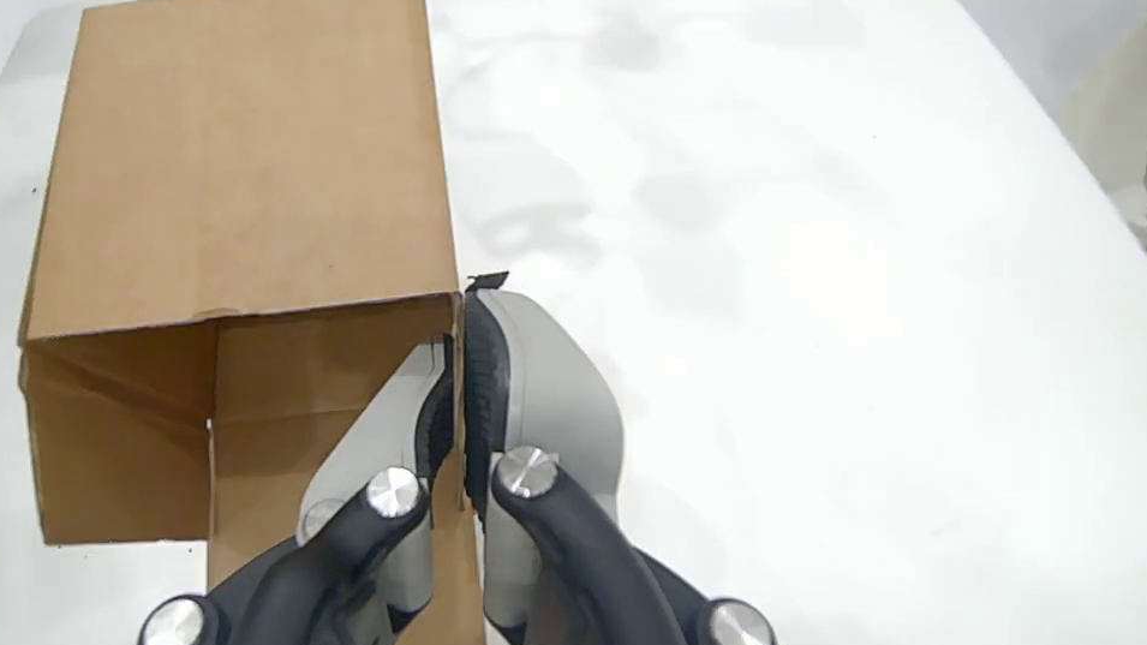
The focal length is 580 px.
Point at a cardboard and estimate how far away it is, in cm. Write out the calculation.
Location: (243, 256)
Endpoints: (25, 309), (453, 258)
Apparent span = √((453 − 25)² + (309 − 258)²) = 431 px
Actual span ≈ 8.2 cm
Distance from the camera = focal length × actual span ÷ apparent span = 580 × 8.2 ÷ 431 = 11.0 cm
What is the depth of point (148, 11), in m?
0.14
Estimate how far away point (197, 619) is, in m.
0.07
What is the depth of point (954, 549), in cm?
18.8
